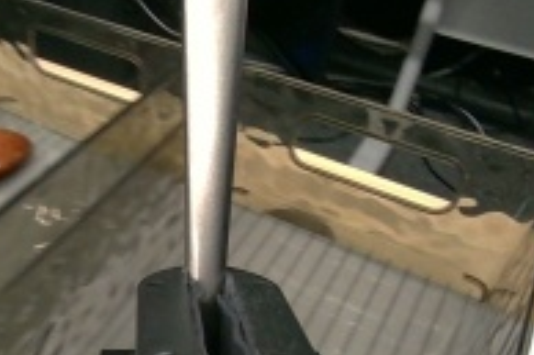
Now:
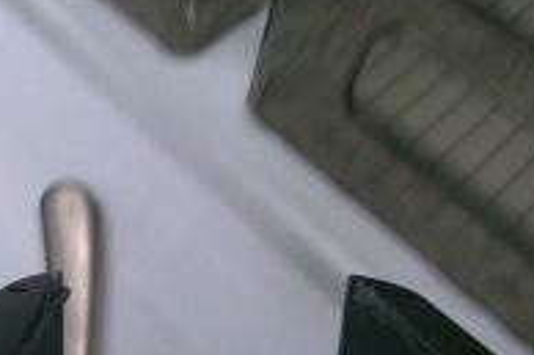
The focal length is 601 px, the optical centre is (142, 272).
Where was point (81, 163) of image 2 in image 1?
out of view
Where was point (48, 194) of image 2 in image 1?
out of view
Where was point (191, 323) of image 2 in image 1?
out of view
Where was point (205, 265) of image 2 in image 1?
out of view
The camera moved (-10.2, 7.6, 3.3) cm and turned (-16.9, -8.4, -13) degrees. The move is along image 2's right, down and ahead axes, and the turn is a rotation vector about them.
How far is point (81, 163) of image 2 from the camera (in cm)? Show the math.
In image 1: out of view, so can't triangulate
Depth ≈ 19.5 cm
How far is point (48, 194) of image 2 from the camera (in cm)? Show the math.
In image 1: out of view, so can't triangulate
Depth ≈ 18.7 cm
